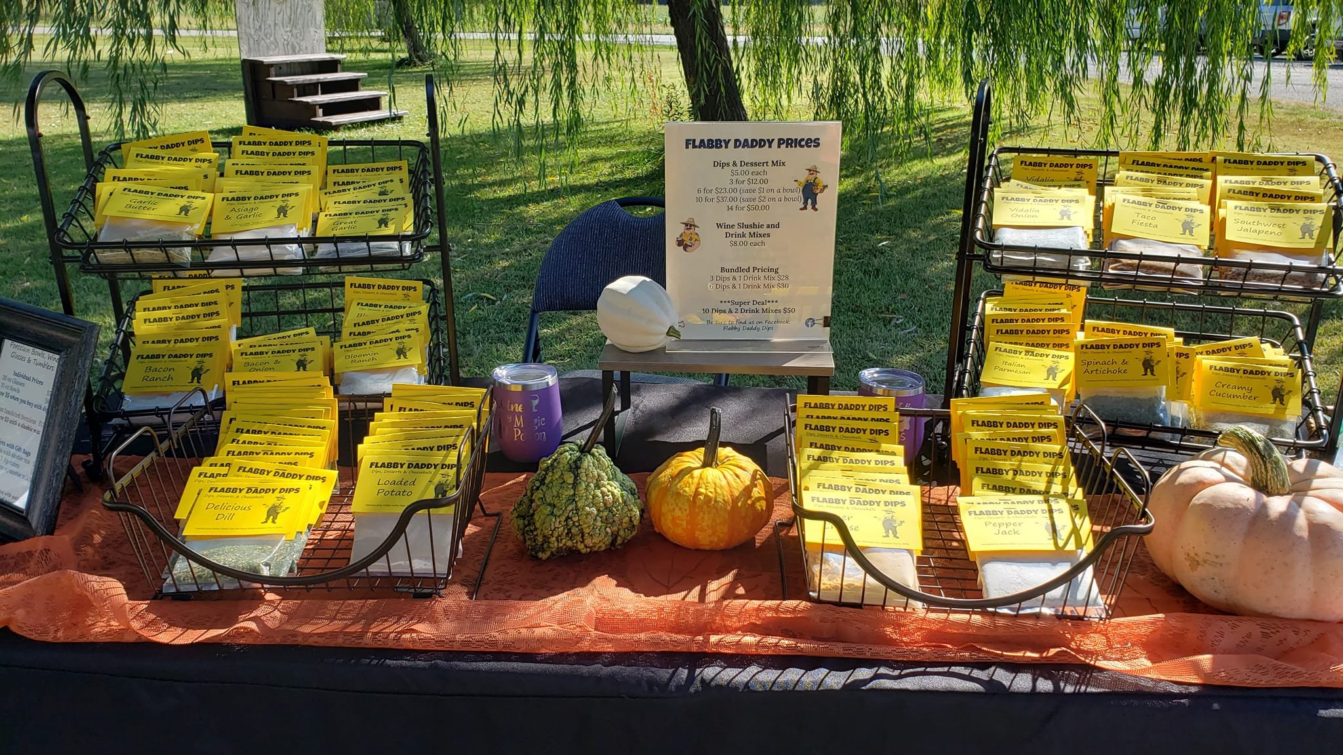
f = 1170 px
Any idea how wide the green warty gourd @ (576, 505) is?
Approximately 0.15 m.
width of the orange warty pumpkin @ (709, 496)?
Close to 0.14 m.
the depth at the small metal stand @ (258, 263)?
Looks like 1.49 m.
